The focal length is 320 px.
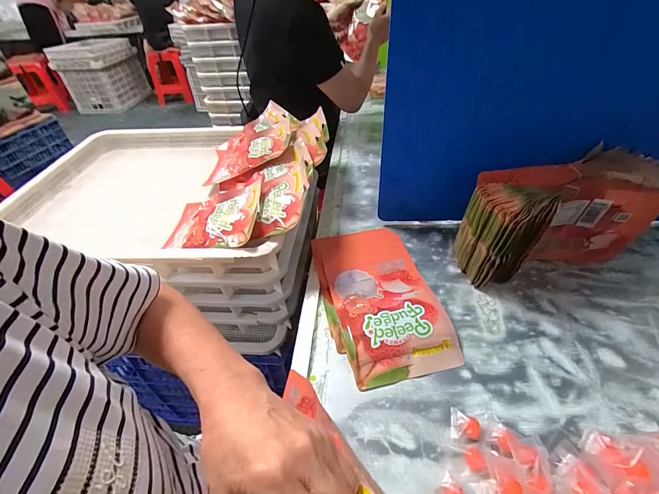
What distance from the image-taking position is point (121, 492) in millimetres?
192

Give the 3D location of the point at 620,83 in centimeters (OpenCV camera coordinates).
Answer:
(41.3, -23.3, 44.9)

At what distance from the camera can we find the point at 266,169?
0.644 metres

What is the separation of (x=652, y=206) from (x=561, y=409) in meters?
0.328

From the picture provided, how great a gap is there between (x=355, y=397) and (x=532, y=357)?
0.252 m

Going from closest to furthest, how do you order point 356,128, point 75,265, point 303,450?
point 303,450 → point 75,265 → point 356,128

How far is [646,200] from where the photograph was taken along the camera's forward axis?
0.458 m

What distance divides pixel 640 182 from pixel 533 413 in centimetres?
36.6

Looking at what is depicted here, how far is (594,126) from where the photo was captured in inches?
20.24

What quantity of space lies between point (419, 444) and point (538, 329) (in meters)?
0.253

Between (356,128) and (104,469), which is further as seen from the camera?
(356,128)

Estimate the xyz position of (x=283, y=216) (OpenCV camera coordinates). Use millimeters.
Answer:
(-75, -50, 518)

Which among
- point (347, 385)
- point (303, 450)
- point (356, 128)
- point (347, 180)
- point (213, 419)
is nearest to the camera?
point (303, 450)

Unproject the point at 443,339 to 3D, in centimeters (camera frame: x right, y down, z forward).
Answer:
(16.1, 13.1, 44.6)

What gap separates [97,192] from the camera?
0.843 metres

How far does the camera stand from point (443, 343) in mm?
445

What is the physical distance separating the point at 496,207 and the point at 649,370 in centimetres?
28.5

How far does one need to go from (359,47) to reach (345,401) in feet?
3.738

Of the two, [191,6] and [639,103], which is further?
[191,6]

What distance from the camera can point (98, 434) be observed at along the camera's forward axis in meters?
0.198

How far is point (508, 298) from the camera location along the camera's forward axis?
51.6cm

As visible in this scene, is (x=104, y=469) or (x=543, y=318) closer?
(x=104, y=469)

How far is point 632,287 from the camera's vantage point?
51.5 centimetres
